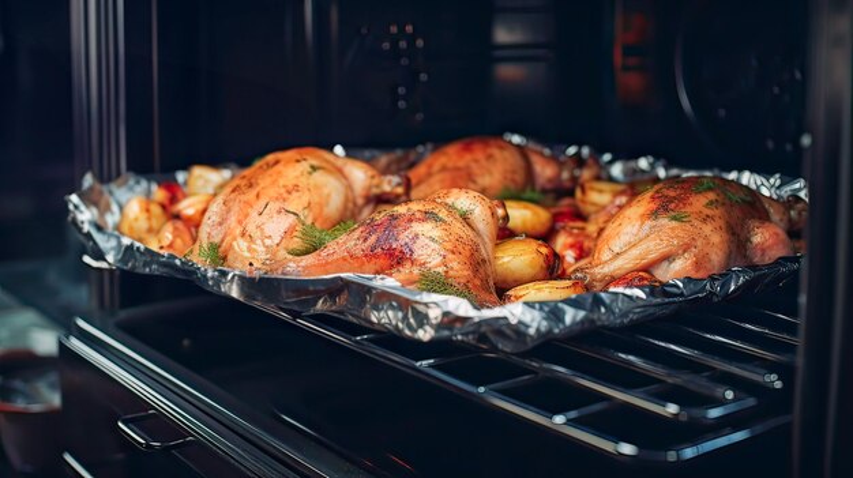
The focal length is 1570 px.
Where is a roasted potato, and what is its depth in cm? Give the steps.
Location: (544, 292)
Edges: (504, 296), (585, 286)
Size in pixels = √((585 − 504)² + (296 − 286)²) = 82 px
True size ≈ 5.0 cm
Distance from the camera = focal length × true size / size in pixels = 1570 × 5.0 / 82 = 95.7 cm
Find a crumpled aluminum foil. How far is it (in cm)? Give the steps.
Location: (432, 308)
Edges: (89, 253), (792, 275)
Size in pixels = √((792 − 89)² + (275 − 253)²) = 703 px
True size ≈ 41.6 cm
Distance from the camera = focal length × true size / size in pixels = 1570 × 41.6 / 703 = 92.9 cm
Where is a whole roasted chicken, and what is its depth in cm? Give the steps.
Location: (691, 232)
Edges: (571, 273), (800, 213)
Size in pixels = √((800 − 571)² + (273 − 213)²) = 237 px
True size ≈ 15.4 cm
Distance from the camera = focal length × true size / size in pixels = 1570 × 15.4 / 237 = 102.0 cm
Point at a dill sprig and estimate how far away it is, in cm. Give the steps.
Location: (316, 236)
Edges: (288, 249), (354, 224)
Size in pixels = √((354 − 288)² + (249 − 224)²) = 71 px
True size ≈ 4.8 cm
Distance from the camera = focal length × true size / size in pixels = 1570 × 4.8 / 71 = 106.1 cm
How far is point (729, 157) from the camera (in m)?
1.247
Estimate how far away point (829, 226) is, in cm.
71.0
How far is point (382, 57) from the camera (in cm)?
137.8
